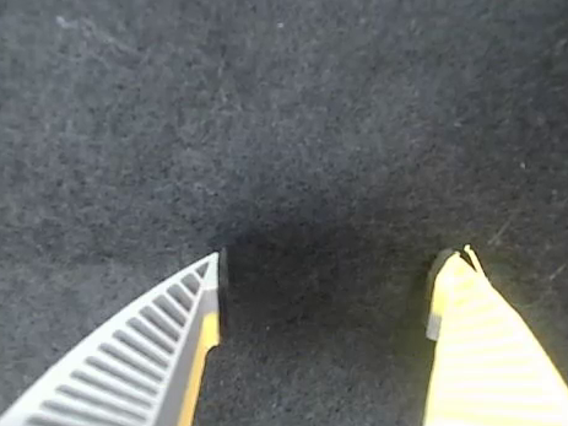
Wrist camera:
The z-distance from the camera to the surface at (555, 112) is 0.11 m.
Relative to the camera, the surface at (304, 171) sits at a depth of 0.12 m.
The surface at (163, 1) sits 0.10 m from the camera.
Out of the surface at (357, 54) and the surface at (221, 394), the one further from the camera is the surface at (221, 394).
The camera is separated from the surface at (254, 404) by 0.14 m.
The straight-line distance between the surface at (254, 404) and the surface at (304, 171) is 0.06 m.
